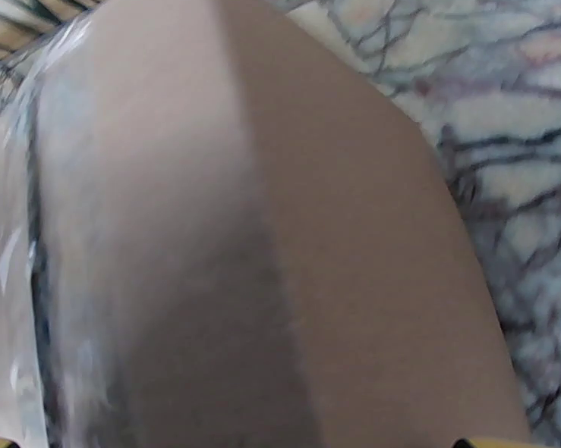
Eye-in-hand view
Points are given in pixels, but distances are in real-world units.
**Question:** Quick check: how far is the point at (540, 128) from the point at (297, 372)?
**Answer:** About 8.0 inches

**Question:** I want to know how far the point at (540, 128) is from the camera.
**Answer:** About 8.8 inches

**Question:** So how far away from us is the point at (252, 354) in this picture?
**Answer:** About 3.3 inches

**Question:** Range to the point at (182, 400)?
**Answer:** About 3.5 inches

**Question:** What's the camera depth reading for the point at (152, 170)?
**Answer:** About 4.1 inches

**Question:** Which is more close to camera, the point at (196, 68) or the point at (471, 5)?
**Answer:** The point at (196, 68)

**Question:** How far does the point at (297, 372) lie from the point of view of this shot?
**Answer:** About 3.1 inches

